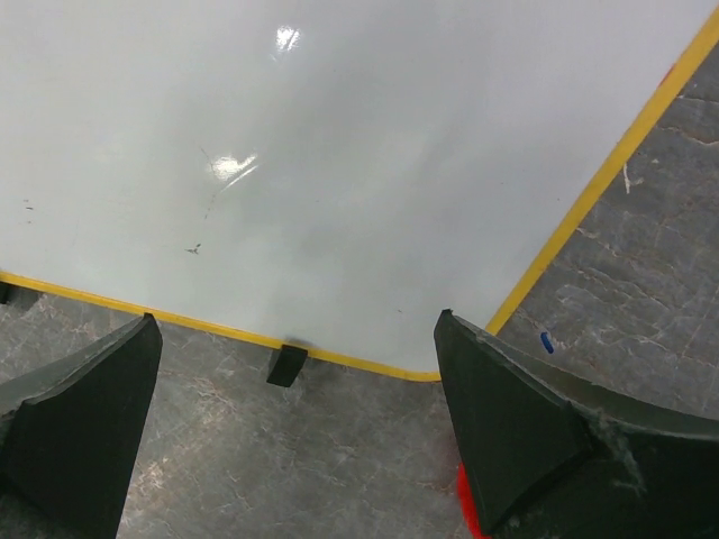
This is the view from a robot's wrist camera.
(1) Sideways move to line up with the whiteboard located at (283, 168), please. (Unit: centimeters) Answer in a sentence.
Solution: Compared with the fingertips, the whiteboard sits off to the side by 0.5cm left.
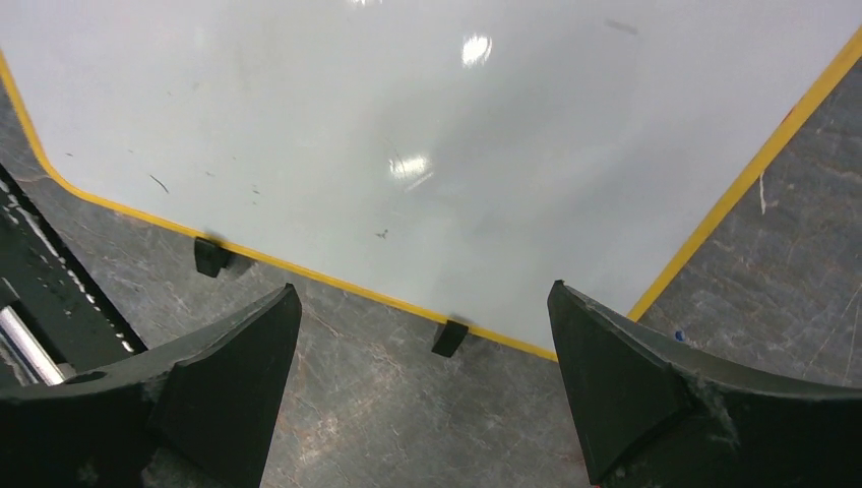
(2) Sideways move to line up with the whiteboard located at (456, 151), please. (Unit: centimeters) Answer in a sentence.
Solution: Compared with the fingertips, the whiteboard sits off to the side by 1.4cm right.
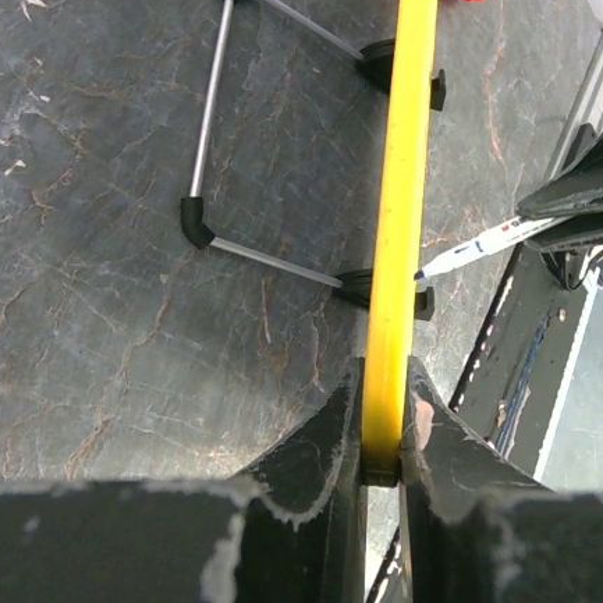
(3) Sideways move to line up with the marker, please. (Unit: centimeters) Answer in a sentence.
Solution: Compared with the fingertips, the marker sits off to the side by 5.7cm right.
